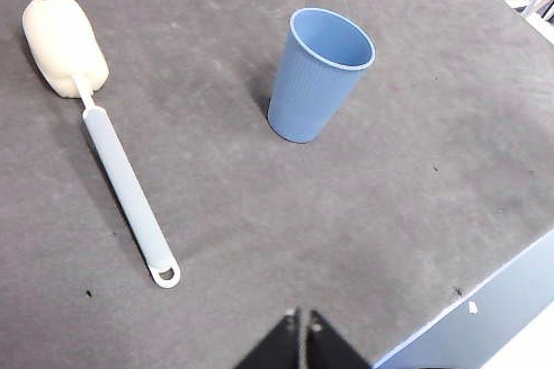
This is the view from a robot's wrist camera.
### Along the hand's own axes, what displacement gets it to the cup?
About 18 mm to the right, 31 mm up and 346 mm forward.

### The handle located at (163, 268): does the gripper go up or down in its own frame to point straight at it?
For pointing at the handle located at (163, 268), the required vertical shift in the gripper's frame is down.

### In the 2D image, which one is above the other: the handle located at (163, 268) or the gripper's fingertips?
In the 2D image, the handle located at (163, 268) is above the gripper's fingertips.

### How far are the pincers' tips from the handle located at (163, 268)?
The fingertips are 259 mm from the handle.

